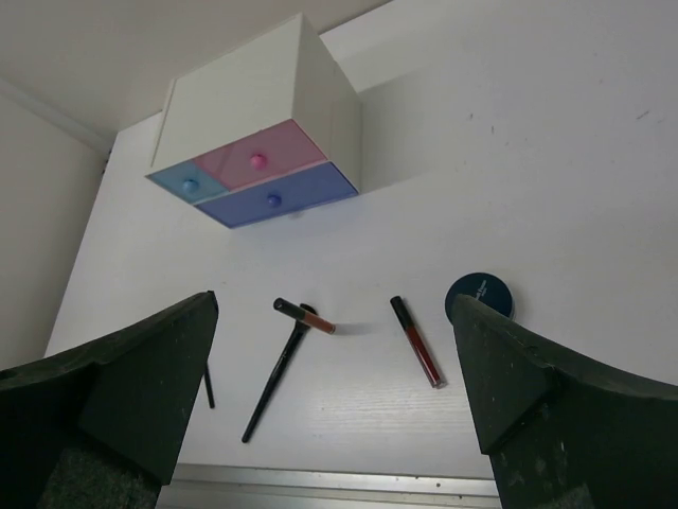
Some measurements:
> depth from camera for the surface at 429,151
Estimated at 52.9 cm.
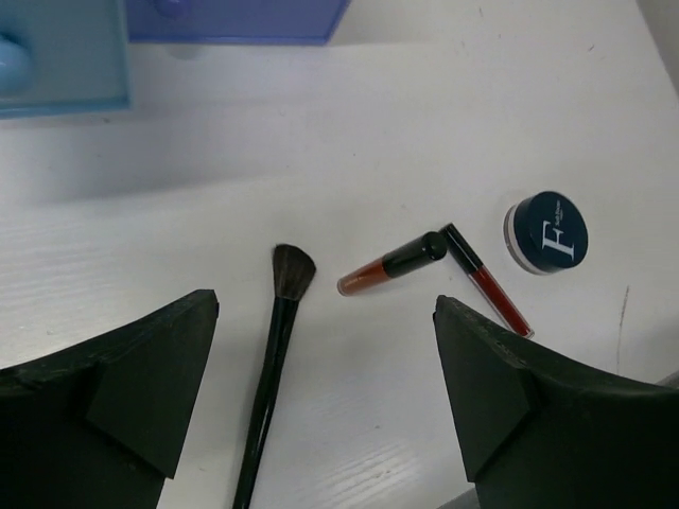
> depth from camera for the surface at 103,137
Estimated at 23.8 cm.
